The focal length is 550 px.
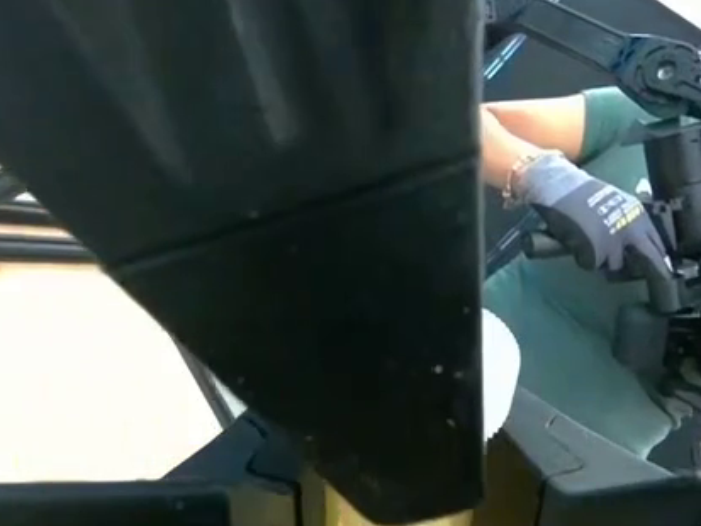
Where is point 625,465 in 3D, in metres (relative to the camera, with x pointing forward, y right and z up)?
(0.061, 0.030, -0.022)

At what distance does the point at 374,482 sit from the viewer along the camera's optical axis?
0.215 feet

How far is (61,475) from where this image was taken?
0.39 metres

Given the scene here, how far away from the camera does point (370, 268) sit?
0.152 ft

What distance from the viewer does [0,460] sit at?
37.4 cm

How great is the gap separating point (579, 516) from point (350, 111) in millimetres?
43

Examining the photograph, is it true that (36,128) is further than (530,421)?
No

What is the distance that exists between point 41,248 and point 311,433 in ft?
1.85

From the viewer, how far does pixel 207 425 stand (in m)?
0.51

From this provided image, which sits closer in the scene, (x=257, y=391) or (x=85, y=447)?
(x=257, y=391)

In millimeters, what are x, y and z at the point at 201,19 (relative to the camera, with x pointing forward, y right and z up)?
(35, -10, 16)

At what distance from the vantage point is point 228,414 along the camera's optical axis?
539mm

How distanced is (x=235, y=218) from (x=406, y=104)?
0.01 metres

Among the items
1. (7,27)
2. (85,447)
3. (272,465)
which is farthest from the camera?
(85,447)

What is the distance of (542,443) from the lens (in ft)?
0.22

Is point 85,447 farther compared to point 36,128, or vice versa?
point 85,447

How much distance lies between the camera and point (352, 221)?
0.04 meters

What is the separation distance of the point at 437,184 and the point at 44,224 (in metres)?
0.61

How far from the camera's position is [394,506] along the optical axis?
0.07m

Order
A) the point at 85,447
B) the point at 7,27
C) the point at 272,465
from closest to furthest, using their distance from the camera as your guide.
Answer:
1. the point at 7,27
2. the point at 272,465
3. the point at 85,447

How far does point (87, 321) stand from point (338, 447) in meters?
0.52

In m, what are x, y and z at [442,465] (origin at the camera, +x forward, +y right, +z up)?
(0.065, 0.011, -0.024)
